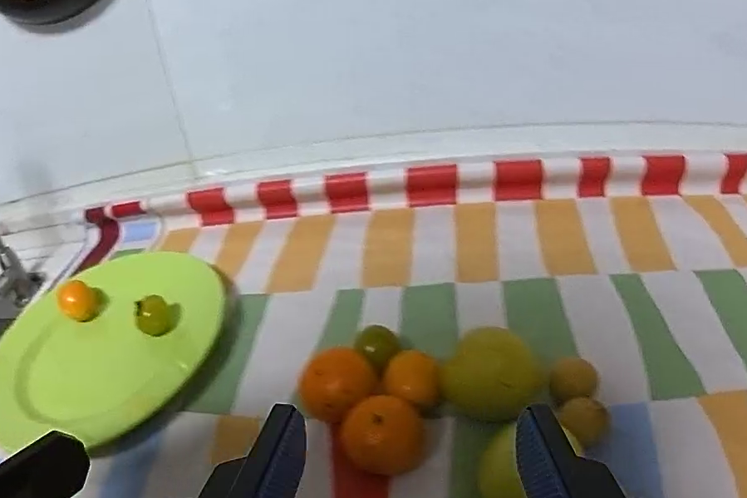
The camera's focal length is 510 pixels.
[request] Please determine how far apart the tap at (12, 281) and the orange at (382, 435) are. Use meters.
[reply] 0.459 meters
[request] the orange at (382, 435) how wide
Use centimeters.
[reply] 4.1 centimeters
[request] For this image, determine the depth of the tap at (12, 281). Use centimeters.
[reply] 42.4 centimeters
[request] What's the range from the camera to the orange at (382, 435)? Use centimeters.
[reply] 22.9 centimeters
